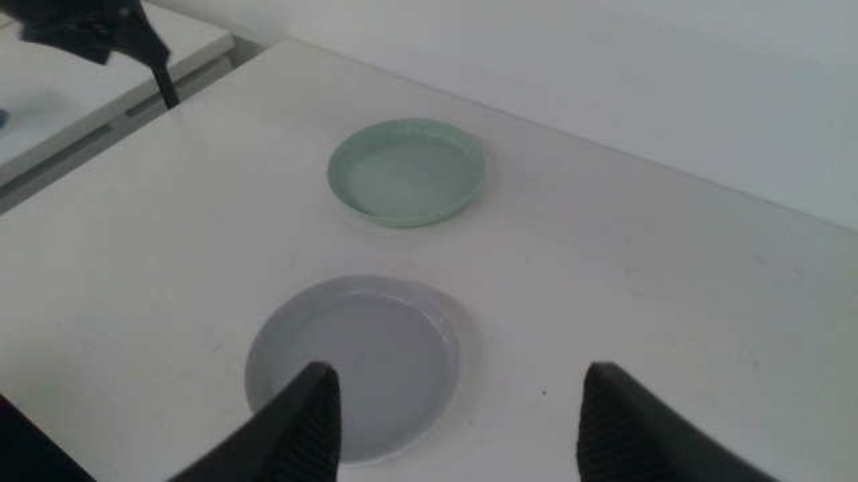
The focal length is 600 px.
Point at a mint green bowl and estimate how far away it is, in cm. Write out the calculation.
Location: (406, 168)
Edges: (327, 173), (483, 173)
Apparent size = 483 - 327 = 156 px
Real size ~ 17.9 cm
Depth = focal length * real size / apparent size = 600 * 17.9 / 156 = 68.8 cm
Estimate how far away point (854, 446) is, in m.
0.457
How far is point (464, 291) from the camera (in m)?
0.584
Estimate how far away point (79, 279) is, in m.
0.627
